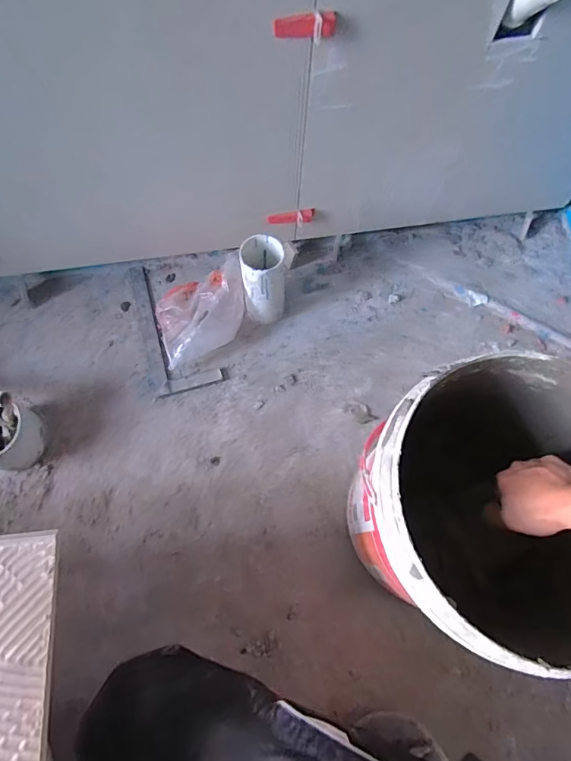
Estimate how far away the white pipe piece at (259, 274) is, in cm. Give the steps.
Edges: (260, 234), (266, 324)
True span ≈ 16.6 cm
Apparent span = √((266 - 260)² + (324 - 234)²) = 90 px
Focal length ≈ 430 px
Distance from the camera = focal length × true span / apparent span = 430 × 16.6 / 90 = 79.3 cm
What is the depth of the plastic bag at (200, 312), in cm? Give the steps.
Edges: (235, 255), (170, 370)
True span ≈ 24.3 cm
Apparent span = √((235 - 170)² + (370 - 255)²) = 132 px
Distance from the camera = focal length × true span / apparent span = 430 × 24.3 / 132 = 79.2 cm
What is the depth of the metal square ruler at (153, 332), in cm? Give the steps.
Edges: (143, 266), (178, 395)
True span ≈ 26.3 cm
Apparent span = √((178 - 143)² + (395 - 266)²) = 134 px
Distance from the camera = focal length × true span / apparent span = 430 × 26.3 / 134 = 84.4 cm
